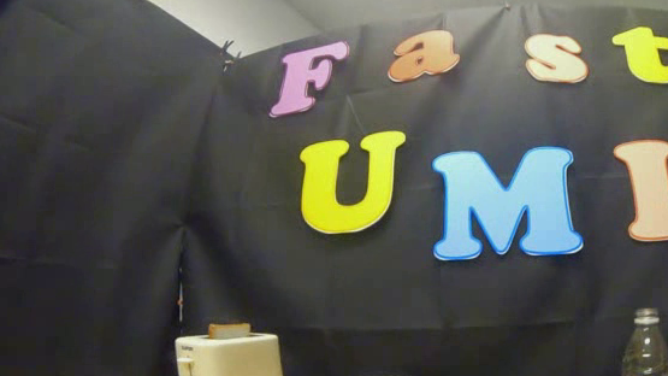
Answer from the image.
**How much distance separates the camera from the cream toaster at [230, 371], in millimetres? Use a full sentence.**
The depth of the cream toaster at [230, 371] is 631 millimetres.

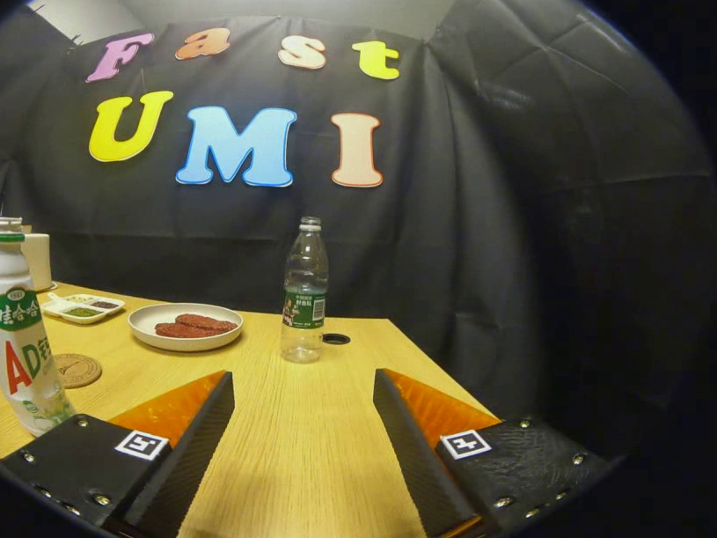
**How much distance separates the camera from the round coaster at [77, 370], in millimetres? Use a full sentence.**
The depth of the round coaster at [77, 370] is 183 millimetres.

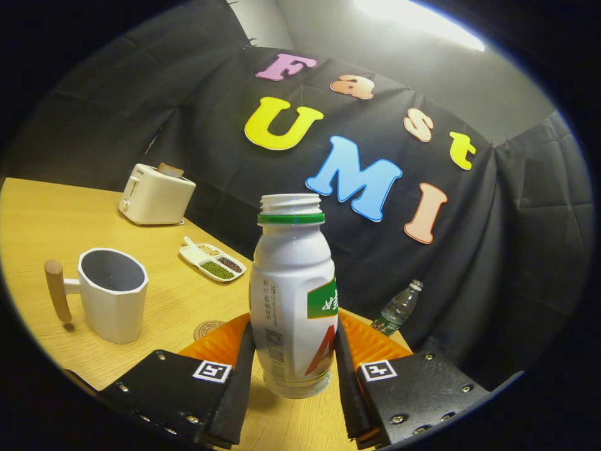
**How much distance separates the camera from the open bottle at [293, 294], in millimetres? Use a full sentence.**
The depth of the open bottle at [293, 294] is 93 millimetres.

